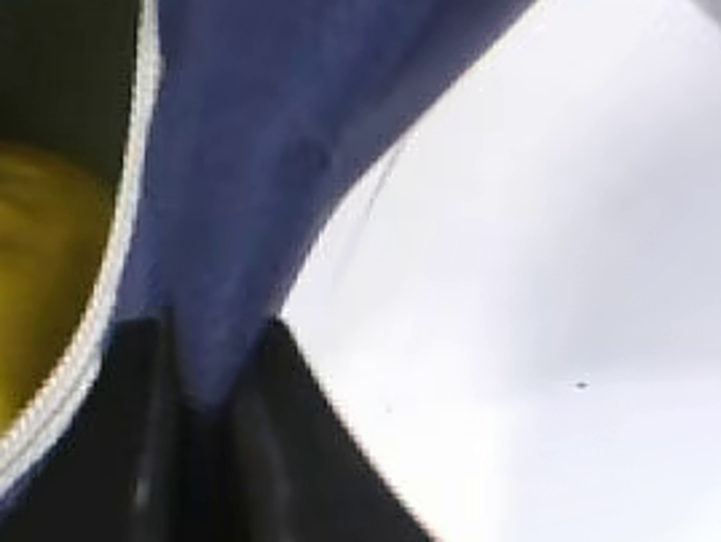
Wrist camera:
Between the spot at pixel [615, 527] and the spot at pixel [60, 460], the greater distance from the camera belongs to the spot at pixel [615, 527].
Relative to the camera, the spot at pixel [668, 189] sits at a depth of 0.342 m.
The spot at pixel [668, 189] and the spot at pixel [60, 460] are 0.271 m apart.
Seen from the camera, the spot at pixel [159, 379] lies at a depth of 0.103 m.
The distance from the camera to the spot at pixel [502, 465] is 0.351 m.
